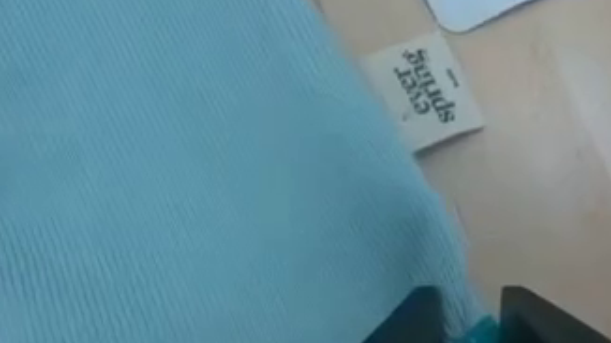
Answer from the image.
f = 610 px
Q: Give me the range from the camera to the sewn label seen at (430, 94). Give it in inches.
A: 5.2
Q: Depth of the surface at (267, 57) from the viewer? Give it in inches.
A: 5.5
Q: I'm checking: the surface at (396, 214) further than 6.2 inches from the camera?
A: Nope.
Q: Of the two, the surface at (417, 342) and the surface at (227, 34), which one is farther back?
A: surface at (227, 34)
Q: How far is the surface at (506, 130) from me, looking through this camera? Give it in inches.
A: 5.0
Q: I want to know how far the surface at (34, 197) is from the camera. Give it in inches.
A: 5.6
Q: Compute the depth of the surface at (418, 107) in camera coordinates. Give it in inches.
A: 5.2
